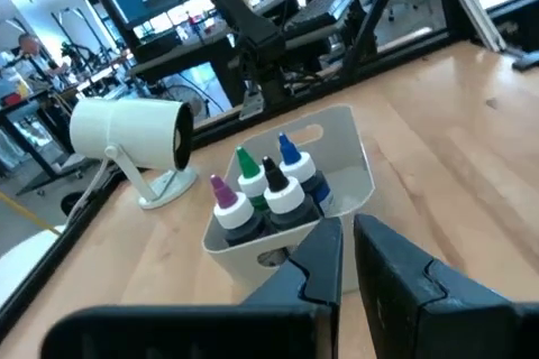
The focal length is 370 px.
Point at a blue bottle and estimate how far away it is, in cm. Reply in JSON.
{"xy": [298, 167], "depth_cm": 28.8}
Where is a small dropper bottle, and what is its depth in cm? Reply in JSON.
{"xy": [253, 178], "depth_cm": 29.6}
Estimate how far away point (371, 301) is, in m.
0.087
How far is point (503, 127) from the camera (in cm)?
39.4
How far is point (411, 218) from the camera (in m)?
0.333
